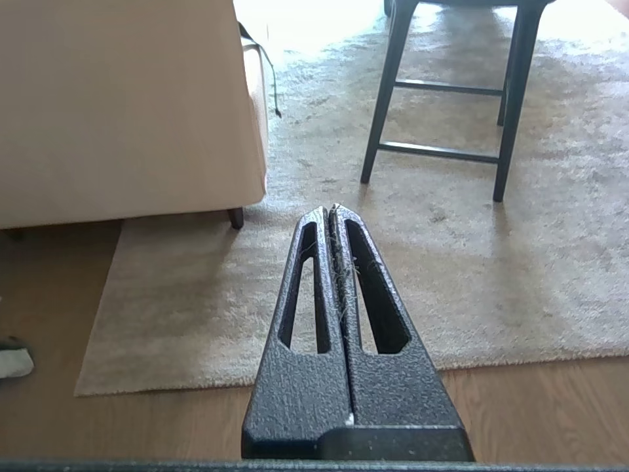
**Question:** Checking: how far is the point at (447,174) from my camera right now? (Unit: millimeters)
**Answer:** 1274mm or so.

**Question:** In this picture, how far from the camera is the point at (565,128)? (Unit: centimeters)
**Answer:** Around 139.1cm.

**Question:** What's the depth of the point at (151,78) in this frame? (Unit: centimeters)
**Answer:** I'd estimate 76.0cm.

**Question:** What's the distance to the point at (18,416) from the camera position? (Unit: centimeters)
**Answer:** Approximately 86.5cm.

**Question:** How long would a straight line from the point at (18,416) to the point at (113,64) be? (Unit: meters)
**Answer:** Roughly 0.754m in a straight line.

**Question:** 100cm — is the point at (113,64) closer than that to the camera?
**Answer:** yes

